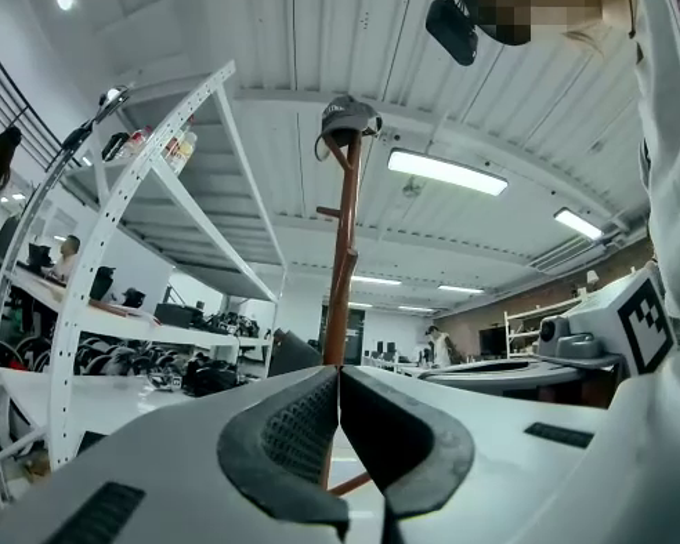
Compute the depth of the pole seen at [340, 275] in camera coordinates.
301 millimeters
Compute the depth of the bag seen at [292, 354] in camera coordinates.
277 millimeters
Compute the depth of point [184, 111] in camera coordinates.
426 millimeters
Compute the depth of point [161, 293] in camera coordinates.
3138 millimeters
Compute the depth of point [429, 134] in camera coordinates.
1458 millimeters
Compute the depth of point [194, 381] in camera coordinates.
1043 millimeters
